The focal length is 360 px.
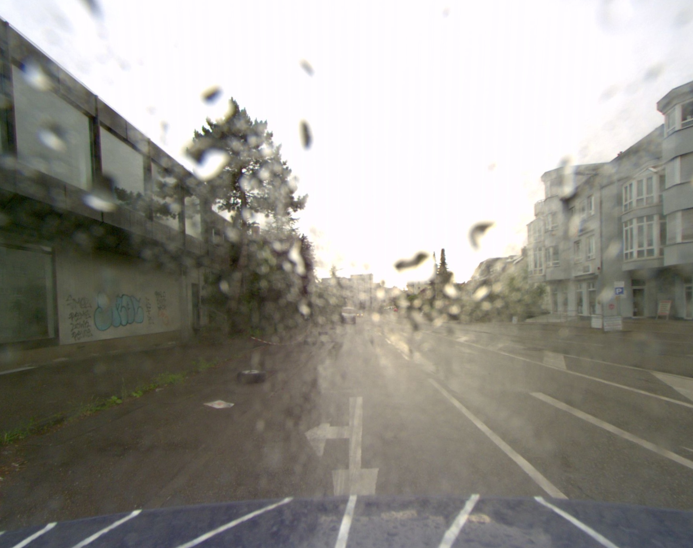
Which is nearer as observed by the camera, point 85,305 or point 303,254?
point 85,305

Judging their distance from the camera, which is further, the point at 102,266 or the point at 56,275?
the point at 102,266

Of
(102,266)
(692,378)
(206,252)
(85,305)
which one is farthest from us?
(206,252)

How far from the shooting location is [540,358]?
35.0 feet

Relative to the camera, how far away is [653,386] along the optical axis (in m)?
6.57

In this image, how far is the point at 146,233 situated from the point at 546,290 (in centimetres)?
3799

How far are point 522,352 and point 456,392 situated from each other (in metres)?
6.77

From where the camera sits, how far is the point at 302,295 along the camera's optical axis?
1225 inches

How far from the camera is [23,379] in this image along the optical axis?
7.99 meters

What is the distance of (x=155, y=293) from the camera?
49.9 ft

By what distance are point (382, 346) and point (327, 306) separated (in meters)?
28.5

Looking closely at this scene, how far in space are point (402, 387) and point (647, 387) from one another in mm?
4624

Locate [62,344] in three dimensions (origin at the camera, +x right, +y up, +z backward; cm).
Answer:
(-799, -201, -1021)

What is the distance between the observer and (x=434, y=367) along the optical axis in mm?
10004

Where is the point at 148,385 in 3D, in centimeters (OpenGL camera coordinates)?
(-426, -243, -765)

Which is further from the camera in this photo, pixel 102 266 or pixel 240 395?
pixel 102 266

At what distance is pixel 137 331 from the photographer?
13.7 metres

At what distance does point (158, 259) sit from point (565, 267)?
2887 cm

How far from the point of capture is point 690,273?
792 inches

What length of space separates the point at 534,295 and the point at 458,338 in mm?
23818

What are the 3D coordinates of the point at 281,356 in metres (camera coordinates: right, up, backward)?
(-2.39, -3.10, -13.20)

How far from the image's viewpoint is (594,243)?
25.3m

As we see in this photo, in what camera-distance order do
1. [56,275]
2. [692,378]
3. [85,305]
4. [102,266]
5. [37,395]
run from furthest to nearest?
[102,266]
[85,305]
[56,275]
[692,378]
[37,395]
